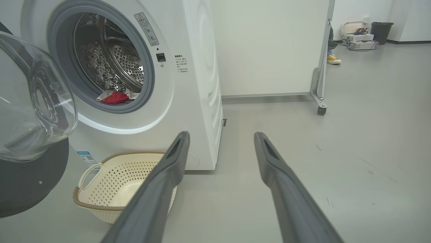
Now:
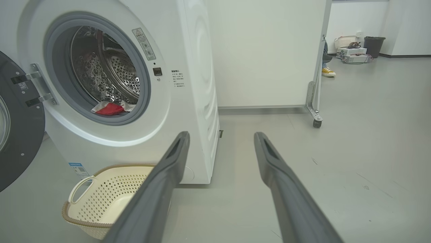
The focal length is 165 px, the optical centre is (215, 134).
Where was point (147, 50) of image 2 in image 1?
[150, 35]
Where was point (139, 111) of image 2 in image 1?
[143, 98]
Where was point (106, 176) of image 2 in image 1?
[113, 163]
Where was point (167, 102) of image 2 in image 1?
[171, 89]
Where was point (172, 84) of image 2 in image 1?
[175, 70]
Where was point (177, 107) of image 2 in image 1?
[181, 93]
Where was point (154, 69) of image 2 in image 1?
[157, 54]
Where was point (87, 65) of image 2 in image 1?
[90, 54]
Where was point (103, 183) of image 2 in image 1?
[111, 170]
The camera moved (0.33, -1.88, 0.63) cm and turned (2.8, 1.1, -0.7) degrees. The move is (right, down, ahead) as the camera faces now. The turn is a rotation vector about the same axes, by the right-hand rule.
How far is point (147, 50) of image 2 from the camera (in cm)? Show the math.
Same point in image 1: (150, 35)
Lens distortion: small
Without the rotation = (150, 35) rotated by (-2.8, -1.1, 0.7) degrees = (149, 44)
Parallax in y = 44 - 50 = -6 px, too small to triangulate
Estimated depth ~ 44.0 cm
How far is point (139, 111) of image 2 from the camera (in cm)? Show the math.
Same point in image 1: (143, 98)
Lens distortion: small
Without the rotation = (143, 98) rotated by (-2.8, -1.1, 0.7) degrees = (140, 105)
Parallax in y = 105 - 111 = -6 px, too small to triangulate
Estimated depth ~ 53.4 cm
